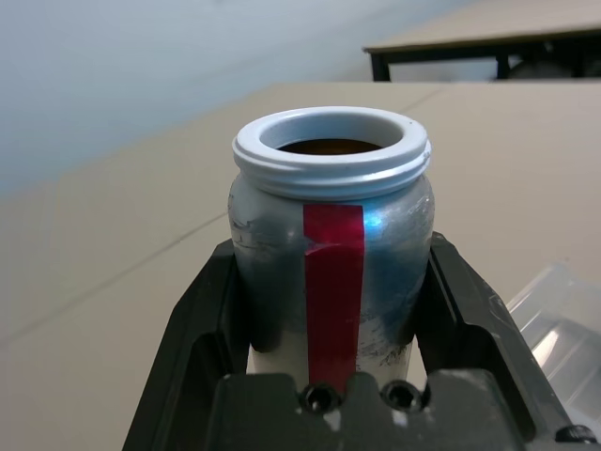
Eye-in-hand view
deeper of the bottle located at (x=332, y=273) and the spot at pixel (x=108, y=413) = The spot at pixel (x=108, y=413).
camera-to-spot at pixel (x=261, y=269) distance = 8.5 centimeters.
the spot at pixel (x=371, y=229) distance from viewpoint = 7.7 centimeters.
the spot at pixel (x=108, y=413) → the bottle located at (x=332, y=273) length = 26.0 centimeters.
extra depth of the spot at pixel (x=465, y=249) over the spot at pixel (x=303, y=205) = 25.7 centimeters.
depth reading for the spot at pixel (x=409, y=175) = 8.0 centimeters.
